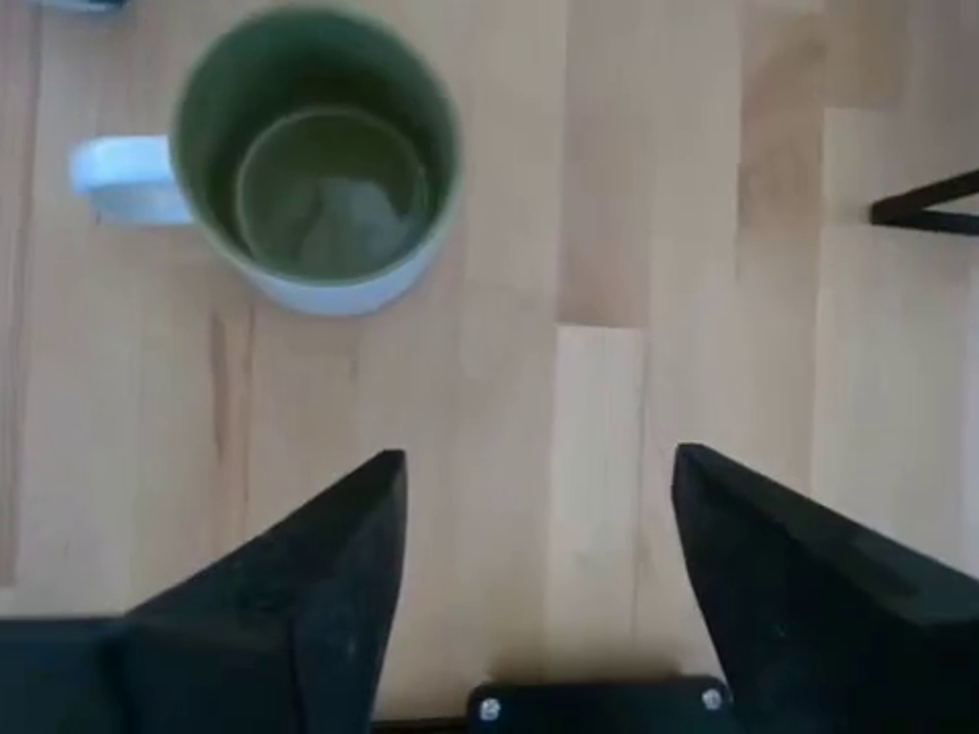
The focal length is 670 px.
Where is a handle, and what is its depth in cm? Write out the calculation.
Position in the image: (121, 166)
Edges: (72, 181), (174, 181)
Size in pixels = 174 - 72 = 102 px
Real size ≈ 3.5 cm
Distance from the camera = focal length · real size / size in pixels = 670 · 3.5 / 102 = 23.0 cm
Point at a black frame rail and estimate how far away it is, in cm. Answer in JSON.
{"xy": [900, 213], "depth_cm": 33.8}
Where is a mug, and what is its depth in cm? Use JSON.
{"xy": [306, 164], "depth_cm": 29.7}
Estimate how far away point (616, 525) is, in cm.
32.9
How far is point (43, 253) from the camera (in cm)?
28.6
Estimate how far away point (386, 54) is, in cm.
23.1
